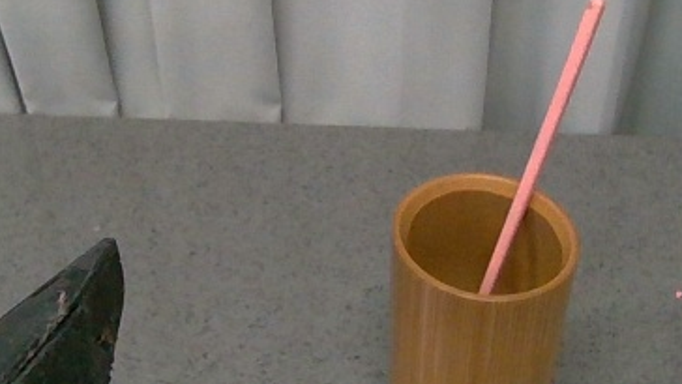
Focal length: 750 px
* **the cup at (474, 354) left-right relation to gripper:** Right
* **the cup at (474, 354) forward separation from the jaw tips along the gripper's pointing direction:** 14 centimeters
